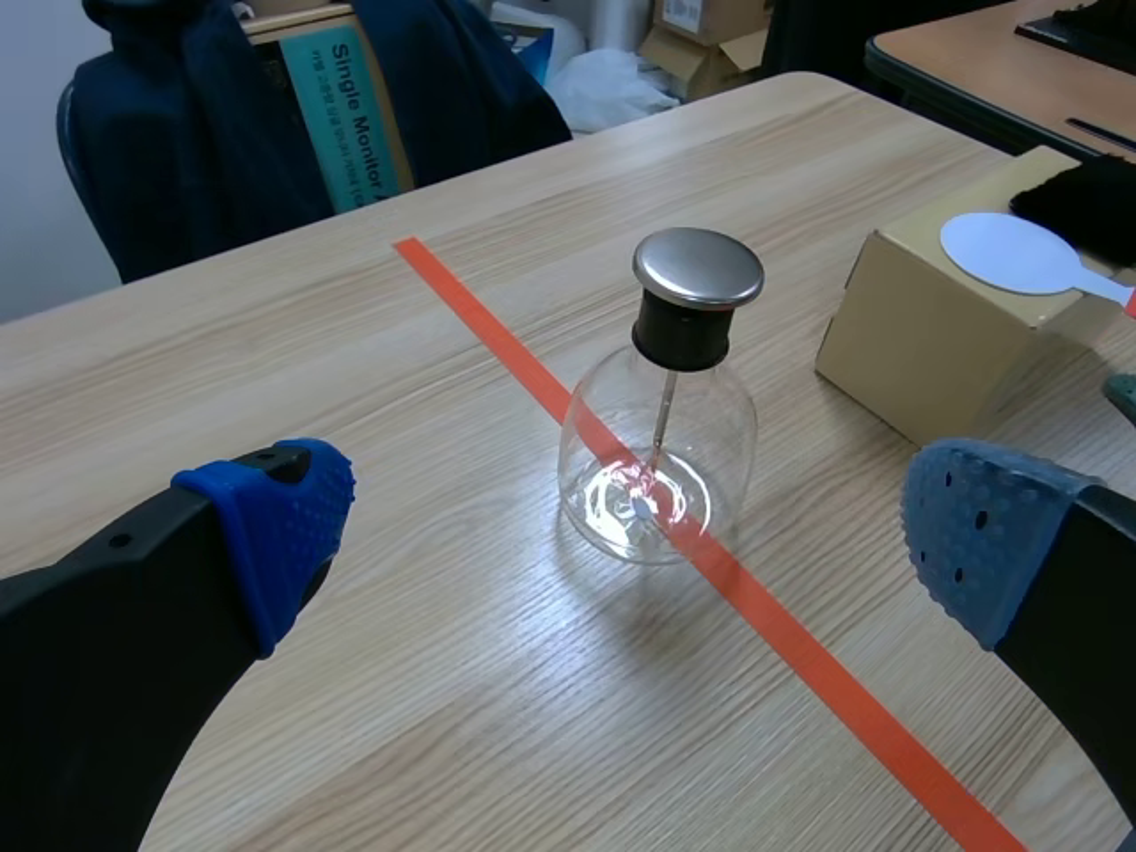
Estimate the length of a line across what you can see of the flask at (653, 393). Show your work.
Real span ≈ 8.0 cm
Edges: (578, 384), (753, 406)
Span in pixels = sqrt((753 - 578)^2 + (406 - 384)^2) = 176 px
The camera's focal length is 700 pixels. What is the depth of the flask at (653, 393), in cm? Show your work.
Depth = focal length * real span / span in pixels = 700 * 8.0 / 176 = 31.8 cm
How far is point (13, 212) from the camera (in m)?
0.974
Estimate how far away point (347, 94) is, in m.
0.570
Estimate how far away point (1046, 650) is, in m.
0.085
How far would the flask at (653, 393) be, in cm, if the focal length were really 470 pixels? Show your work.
Depth = focal length * real span / span in pixels = 470 * 8.0 / 176 = 21.4 cm
